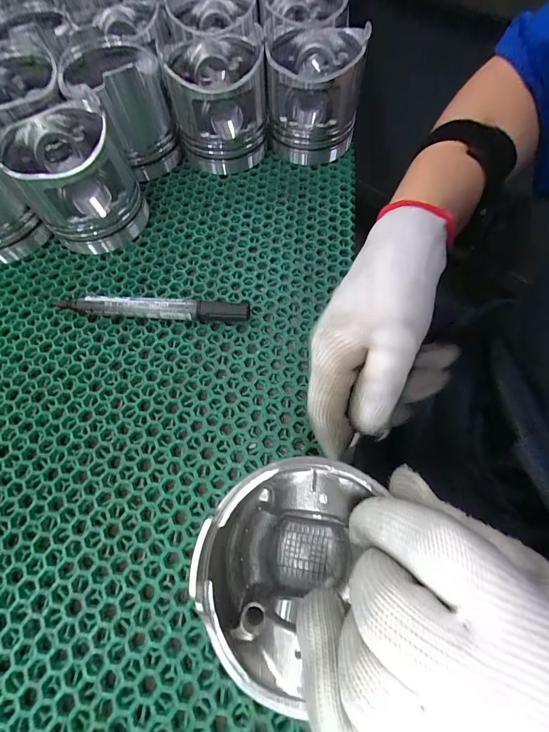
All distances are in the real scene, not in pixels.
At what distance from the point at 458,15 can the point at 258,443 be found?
1.058 metres

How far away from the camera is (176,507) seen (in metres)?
0.209

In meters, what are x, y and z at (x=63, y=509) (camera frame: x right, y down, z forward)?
(-0.139, 0.095, 0.210)

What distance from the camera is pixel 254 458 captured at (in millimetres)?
221

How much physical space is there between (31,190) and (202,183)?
0.496ft

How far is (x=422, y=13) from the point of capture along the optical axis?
641 millimetres

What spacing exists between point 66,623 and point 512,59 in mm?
455

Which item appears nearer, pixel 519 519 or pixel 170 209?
pixel 519 519

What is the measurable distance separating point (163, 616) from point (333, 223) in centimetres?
32.9

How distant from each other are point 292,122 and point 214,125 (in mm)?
72

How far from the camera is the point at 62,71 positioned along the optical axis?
10.93 inches

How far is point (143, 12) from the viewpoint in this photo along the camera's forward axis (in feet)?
1.089

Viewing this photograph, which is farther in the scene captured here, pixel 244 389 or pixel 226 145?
pixel 226 145

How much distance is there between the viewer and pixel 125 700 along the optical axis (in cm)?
17.2

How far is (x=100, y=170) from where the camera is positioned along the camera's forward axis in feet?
0.796

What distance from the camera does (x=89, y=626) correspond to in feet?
0.606

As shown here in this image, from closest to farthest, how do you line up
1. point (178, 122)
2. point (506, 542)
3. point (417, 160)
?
point (506, 542)
point (417, 160)
point (178, 122)

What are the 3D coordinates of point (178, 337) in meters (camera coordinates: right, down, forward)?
(-0.078, -0.023, 0.259)

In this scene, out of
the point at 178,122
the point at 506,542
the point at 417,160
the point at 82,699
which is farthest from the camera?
the point at 178,122

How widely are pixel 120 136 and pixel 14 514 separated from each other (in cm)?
32.1

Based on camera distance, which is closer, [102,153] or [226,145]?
[102,153]

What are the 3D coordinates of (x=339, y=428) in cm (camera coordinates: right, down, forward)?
(3.6, 3.5, 17.8)

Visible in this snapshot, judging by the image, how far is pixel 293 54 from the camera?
308 millimetres
